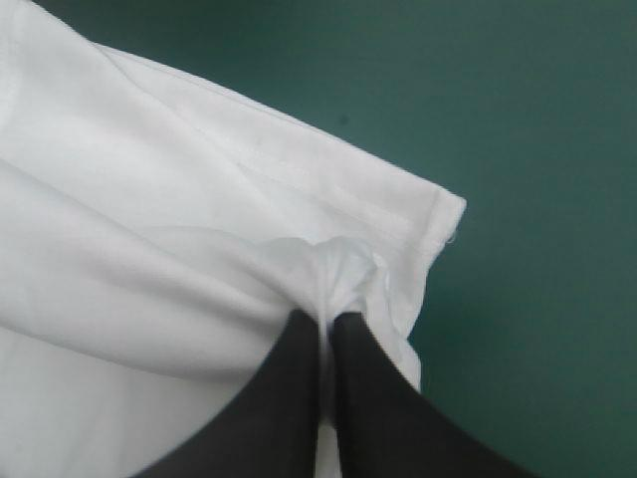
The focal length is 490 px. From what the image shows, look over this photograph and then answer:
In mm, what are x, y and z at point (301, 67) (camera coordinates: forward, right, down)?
(192, -6, -58)

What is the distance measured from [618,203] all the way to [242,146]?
0.138 meters

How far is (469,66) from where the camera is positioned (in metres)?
0.186

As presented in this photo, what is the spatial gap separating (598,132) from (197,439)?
0.570 feet

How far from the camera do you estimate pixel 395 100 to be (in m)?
0.189

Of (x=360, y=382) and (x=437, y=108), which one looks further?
(x=437, y=108)

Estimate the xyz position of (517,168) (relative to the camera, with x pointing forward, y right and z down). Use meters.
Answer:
(0.183, 0.074, -0.017)

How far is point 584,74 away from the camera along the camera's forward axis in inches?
7.15

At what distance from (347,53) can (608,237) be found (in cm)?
11.7

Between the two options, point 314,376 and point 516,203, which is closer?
point 314,376

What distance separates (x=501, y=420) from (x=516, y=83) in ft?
0.405

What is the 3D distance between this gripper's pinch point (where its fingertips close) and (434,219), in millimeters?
78

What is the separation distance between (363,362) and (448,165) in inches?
4.41

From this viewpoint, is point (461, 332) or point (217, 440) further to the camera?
point (461, 332)

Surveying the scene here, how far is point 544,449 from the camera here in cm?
17.7

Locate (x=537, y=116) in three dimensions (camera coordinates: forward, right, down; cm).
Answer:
(18.3, 8.1, -3.7)

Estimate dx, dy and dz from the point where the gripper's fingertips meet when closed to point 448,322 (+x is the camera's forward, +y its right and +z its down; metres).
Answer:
(0.060, 0.047, 0.007)

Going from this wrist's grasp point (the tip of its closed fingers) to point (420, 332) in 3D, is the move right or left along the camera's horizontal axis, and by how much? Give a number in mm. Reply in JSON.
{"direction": "right", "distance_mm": 37}

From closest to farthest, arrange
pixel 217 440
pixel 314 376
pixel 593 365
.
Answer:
pixel 217 440
pixel 314 376
pixel 593 365

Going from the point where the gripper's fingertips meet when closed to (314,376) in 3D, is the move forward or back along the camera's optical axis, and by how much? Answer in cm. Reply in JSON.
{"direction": "back", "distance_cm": 3.2}

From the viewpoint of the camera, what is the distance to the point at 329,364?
110 millimetres

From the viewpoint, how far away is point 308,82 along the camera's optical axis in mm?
192

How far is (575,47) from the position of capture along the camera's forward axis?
0.183 meters

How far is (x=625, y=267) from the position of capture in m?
0.177

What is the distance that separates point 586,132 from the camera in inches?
7.11

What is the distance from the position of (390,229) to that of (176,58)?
109 mm

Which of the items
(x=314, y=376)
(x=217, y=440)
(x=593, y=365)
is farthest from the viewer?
(x=593, y=365)
